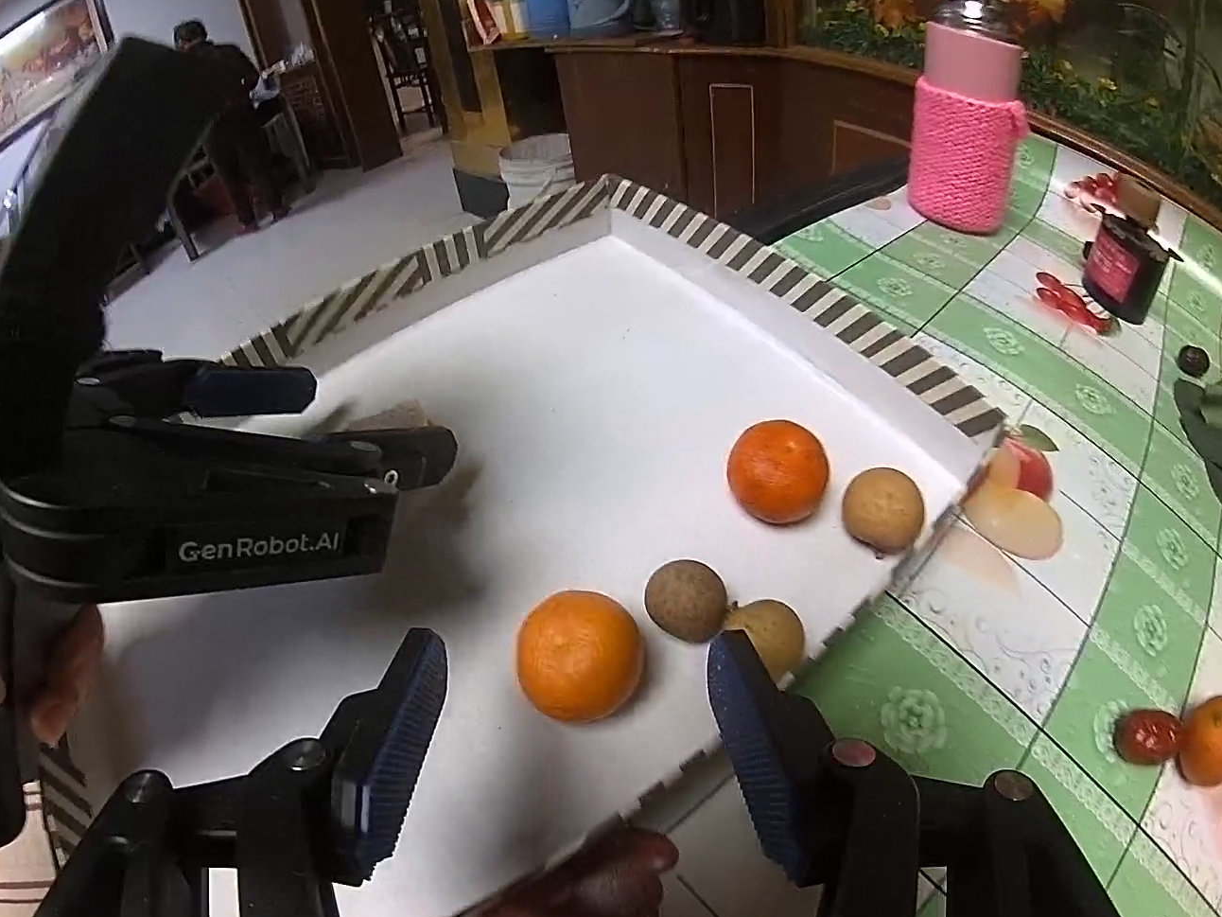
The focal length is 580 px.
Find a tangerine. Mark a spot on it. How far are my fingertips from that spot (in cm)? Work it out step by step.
Where the fingertips would meet: pixel (578, 652), depth: about 12.9 cm
Tangerine: pixel (576, 644), depth: about 13.6 cm
Ahead = object depth - fingertip depth = 13.6 - 12.9 = 0.7 cm
Right of the fingertips: about 0.0 cm
Down from the fingertips: about 0.0 cm
Distance = sqrt(ahead^2 + right^2 + down^2) = sqrt(0.7^2 + 0.0^2 + 0.0^2) = 0.7 cm
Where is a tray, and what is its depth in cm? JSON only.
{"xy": [597, 342], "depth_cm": 24.5}
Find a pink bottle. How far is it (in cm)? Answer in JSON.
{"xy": [970, 119], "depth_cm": 24.7}
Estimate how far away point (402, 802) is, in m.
0.081
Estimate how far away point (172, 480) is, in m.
0.088
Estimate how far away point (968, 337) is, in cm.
24.1
